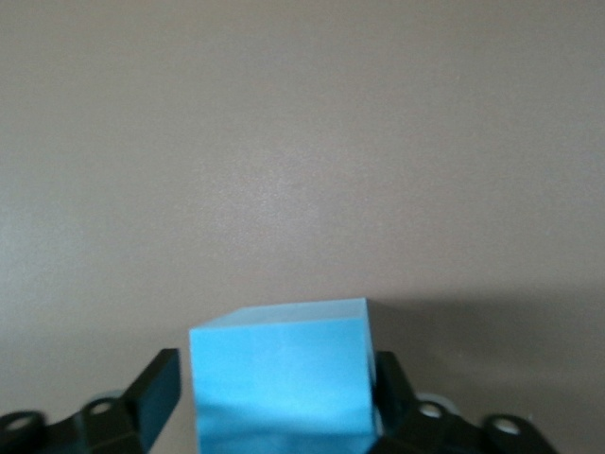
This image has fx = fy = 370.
Q: Looking at this photo, is point column 512, row 125 or the blue block near column 279, row 374 farther from where the picture was taken?
A: point column 512, row 125
Q: what is distance of point column 432, row 30 to the camera
Give it in cm. No need to be exact. Just the number.
A: 18
Q: Length of the straight line joining the blue block near column 279, row 374 and point column 266, row 104, in cm? No need to be exact. Just the number.
A: 13
Q: How far from the camera would you say point column 266, row 104 is, in cm? No need to be exact. Just the number.
A: 19
